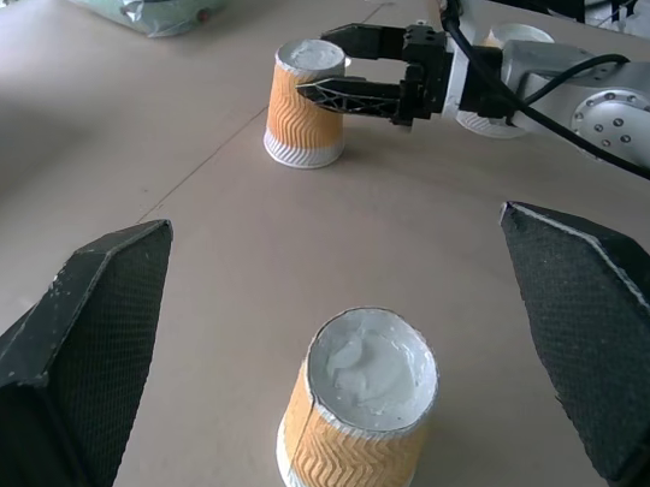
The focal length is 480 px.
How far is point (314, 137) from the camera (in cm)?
35.7
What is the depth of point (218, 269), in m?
0.295
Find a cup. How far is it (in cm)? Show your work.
Pixel: (302, 135)
Edges: (303, 167), (305, 40)
Size in pixels = sqrt((305 - 303)^2 + (167 - 40)^2) = 127 px
Physical size ≈ 9.5 cm
Distance from the camera = focal length * physical size / size in pixels = 480 * 9.5 / 127 = 35.9 cm
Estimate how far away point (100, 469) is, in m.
0.066
